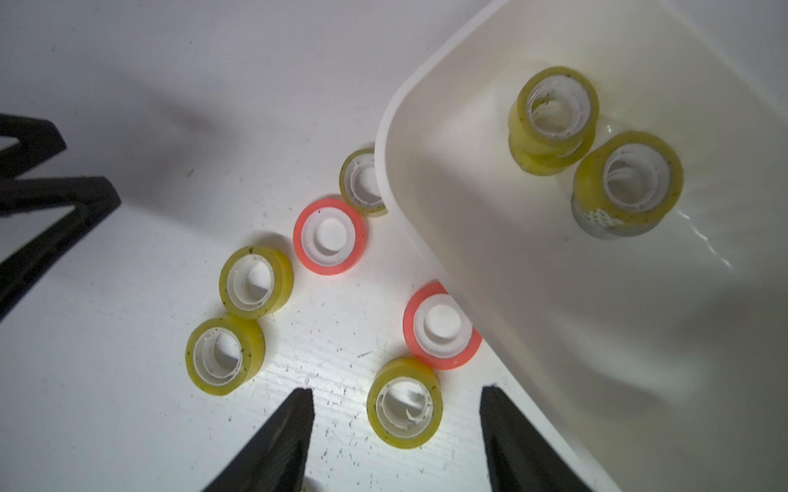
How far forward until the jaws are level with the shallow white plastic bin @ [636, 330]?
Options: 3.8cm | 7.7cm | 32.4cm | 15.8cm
7.7cm
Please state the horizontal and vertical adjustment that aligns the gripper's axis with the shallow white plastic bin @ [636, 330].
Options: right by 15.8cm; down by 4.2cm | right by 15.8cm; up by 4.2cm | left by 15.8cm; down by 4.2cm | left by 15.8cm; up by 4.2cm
right by 15.8cm; down by 4.2cm
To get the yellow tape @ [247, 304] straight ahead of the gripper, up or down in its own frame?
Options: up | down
down
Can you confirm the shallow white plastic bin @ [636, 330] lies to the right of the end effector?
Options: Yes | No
Yes
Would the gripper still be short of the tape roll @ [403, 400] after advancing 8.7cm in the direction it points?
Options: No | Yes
No
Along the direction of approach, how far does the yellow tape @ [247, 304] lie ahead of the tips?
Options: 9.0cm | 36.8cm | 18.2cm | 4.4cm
9.0cm
